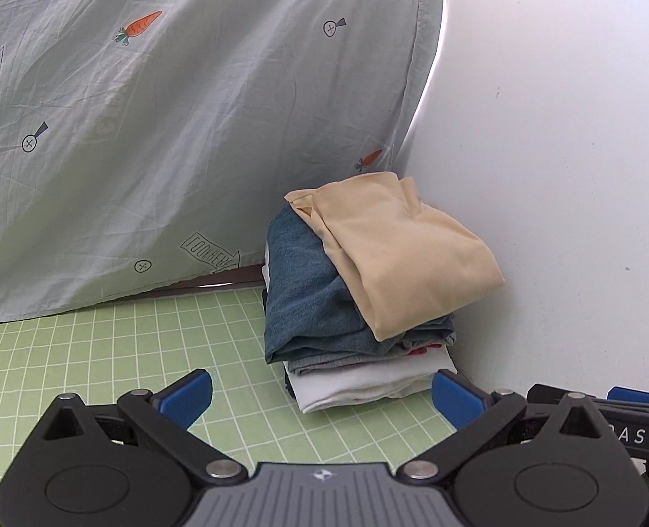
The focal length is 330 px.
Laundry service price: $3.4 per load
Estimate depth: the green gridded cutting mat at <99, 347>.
0.412 m.
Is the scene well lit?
Yes, the scene is evenly and clearly lit.
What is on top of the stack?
A folded beige cloth or garment
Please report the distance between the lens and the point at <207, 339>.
0.485 m.
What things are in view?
Folded clothes, green grid surface, printed curtain, white wall, gripper
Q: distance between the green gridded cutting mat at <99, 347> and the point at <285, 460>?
0.326 m.
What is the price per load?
$3.4 per load
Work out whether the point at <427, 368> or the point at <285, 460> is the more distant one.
The point at <427, 368>.
